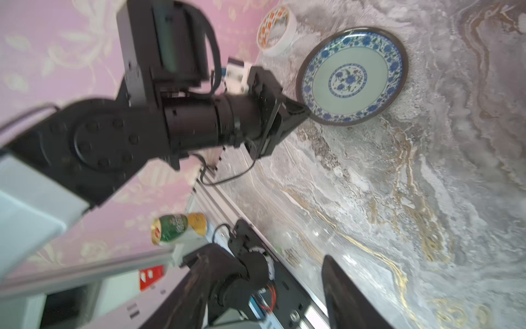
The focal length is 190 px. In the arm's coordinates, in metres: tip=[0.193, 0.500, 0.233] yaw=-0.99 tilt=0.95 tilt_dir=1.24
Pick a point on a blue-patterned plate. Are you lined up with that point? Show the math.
Blue-patterned plate: at (353, 71)
Going straight down, the gripper lands at: (364, 227)
Error right in the image ≈ 0.012 m (as if seen from straight overhead; perspective puts the point's pixel left of the landing spot)
Error up in the image ≈ 0.221 m
Image right, in the arm's axes = (cos(yaw), sin(yaw)) = (cos(-0.99), sin(-0.99)) = (0.549, -0.836)
Image up, in the arm's axes = (-sin(yaw), cos(yaw)) = (0.836, 0.549)
Move = error right × image right + error up × image up = 0.012 × (0.549, -0.836) + 0.221 × (0.836, 0.549) = (0.191, 0.111) m
Goal = tip + move = (0.193, 0.500) + (0.191, 0.111) = (0.384, 0.611) m
Length of the move = √(0.191² + 0.111²) = 0.221 m
Lined up (within 0.02 m)? 0.221 ≥ 0.02, so no
